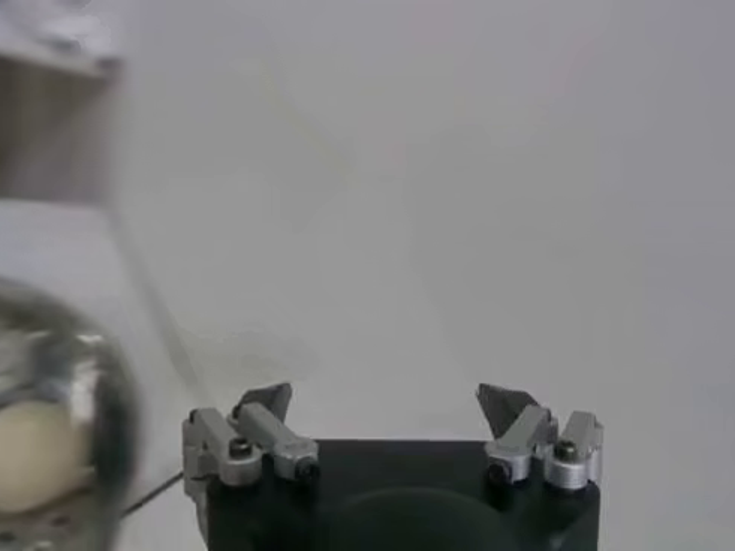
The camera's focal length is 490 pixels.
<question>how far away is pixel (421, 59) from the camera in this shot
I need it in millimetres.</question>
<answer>Looks like 393 millimetres.</answer>
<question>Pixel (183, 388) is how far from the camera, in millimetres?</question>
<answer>Depth: 651 millimetres.</answer>
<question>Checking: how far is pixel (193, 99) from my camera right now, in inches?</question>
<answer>Depth: 25.7 inches.</answer>
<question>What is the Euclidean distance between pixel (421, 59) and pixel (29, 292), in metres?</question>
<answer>My estimate is 0.366 metres.</answer>
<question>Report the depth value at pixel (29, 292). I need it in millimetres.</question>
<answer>388 millimetres or so.</answer>
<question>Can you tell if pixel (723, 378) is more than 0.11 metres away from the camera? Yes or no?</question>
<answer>yes</answer>
